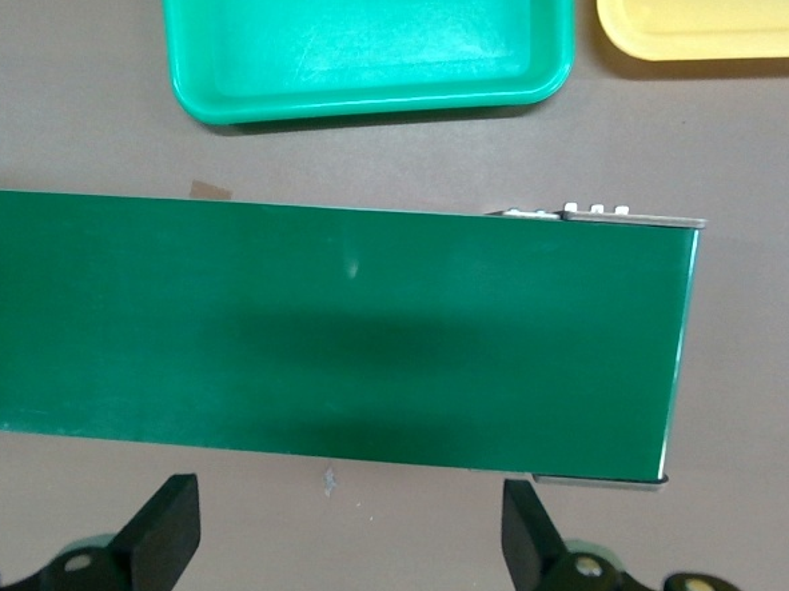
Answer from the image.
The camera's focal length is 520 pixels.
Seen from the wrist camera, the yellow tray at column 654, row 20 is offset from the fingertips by 0.18 m right.
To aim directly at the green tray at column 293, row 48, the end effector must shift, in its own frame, up.
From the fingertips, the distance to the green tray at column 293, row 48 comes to 0.30 m.
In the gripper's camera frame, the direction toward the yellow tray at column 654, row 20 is up.
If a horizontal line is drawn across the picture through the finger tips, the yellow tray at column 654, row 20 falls above it.
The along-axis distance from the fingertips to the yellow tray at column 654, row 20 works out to 0.19 m.
